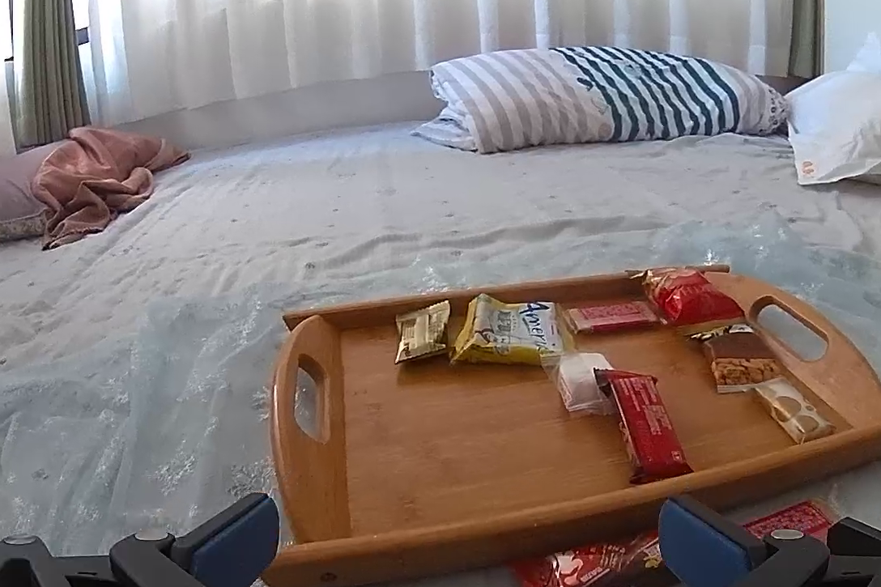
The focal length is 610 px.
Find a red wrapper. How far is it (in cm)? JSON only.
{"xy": [591, 576], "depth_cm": 23.4}
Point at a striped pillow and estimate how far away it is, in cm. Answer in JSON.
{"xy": [607, 98], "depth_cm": 124.9}
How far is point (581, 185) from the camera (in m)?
0.912
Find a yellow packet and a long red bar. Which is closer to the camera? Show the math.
Yellow packet: pixel (514, 341), depth ≈ 40.3 cm
Long red bar: pixel (652, 422), depth ≈ 30.5 cm
Compare the depths: 30.5 < 40.3
Closer to the camera: long red bar
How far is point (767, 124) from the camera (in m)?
1.351
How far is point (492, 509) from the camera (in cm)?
28.4
